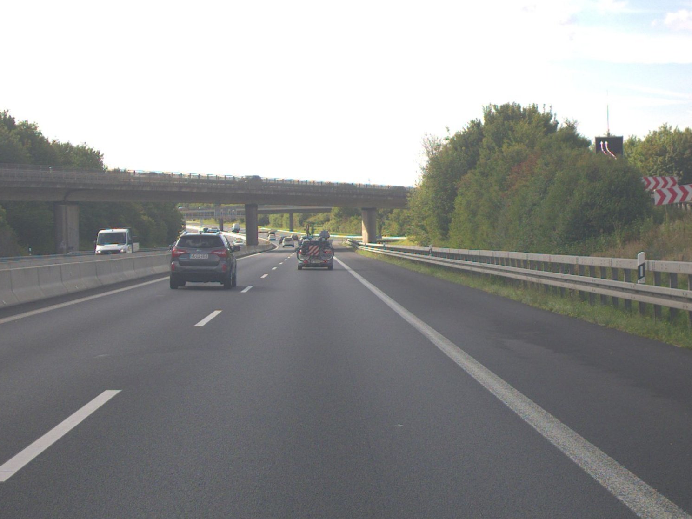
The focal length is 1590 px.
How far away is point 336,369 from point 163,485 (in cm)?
884

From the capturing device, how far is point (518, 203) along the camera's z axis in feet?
261

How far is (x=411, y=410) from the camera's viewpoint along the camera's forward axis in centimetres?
1406

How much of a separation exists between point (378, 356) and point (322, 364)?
5.01 ft

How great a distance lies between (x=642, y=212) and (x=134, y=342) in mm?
36478

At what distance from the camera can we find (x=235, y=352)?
2113 cm

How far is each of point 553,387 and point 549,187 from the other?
5165cm

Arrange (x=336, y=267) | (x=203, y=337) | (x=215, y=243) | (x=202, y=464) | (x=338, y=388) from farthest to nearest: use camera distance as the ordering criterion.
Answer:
(x=336, y=267)
(x=215, y=243)
(x=203, y=337)
(x=338, y=388)
(x=202, y=464)

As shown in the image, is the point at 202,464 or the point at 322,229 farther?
the point at 322,229

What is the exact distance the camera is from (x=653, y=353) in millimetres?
21465

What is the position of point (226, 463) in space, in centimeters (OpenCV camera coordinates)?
(-81, 137, 1078)

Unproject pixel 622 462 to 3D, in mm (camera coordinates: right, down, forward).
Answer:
(1877, 1374, 10853)

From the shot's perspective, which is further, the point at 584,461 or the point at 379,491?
the point at 584,461

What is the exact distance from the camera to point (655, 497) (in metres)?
9.51

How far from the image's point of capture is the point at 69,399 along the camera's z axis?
588 inches

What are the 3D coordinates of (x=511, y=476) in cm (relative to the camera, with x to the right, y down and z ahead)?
(105, 137, 1014)

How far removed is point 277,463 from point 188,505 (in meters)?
1.77

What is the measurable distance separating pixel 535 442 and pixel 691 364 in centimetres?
792

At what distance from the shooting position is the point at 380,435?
12.5 metres

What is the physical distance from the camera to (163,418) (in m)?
13.3

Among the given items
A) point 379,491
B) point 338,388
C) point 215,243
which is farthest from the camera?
point 215,243

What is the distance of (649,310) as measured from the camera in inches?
1192

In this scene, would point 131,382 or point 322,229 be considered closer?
point 131,382
